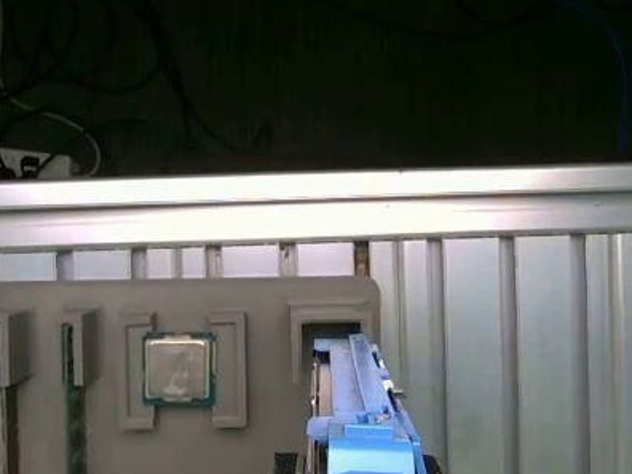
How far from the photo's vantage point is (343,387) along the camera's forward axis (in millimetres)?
184

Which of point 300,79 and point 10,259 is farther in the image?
point 300,79

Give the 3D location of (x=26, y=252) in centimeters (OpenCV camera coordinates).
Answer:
(-15.5, 0.9, 33.9)

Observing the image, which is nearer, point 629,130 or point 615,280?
point 615,280

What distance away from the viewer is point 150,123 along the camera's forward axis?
117.2 cm

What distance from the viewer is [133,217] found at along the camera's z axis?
0.341 metres

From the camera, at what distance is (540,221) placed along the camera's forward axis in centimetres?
34.6

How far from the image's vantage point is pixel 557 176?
344 millimetres

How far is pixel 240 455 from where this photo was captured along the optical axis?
13.12 inches

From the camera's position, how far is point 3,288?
332 mm

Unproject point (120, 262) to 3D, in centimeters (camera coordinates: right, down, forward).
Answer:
(-10.5, 1.4, 34.0)

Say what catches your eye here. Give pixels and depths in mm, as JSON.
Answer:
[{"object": "grey holder tray", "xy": [264, 310], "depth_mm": 334}]

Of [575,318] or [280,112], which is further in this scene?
[280,112]

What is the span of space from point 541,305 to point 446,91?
89.8 cm

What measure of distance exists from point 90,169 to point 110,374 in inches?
36.17

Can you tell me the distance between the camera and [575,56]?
1186 millimetres

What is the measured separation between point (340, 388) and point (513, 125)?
43.15 inches

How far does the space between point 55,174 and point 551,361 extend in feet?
3.387
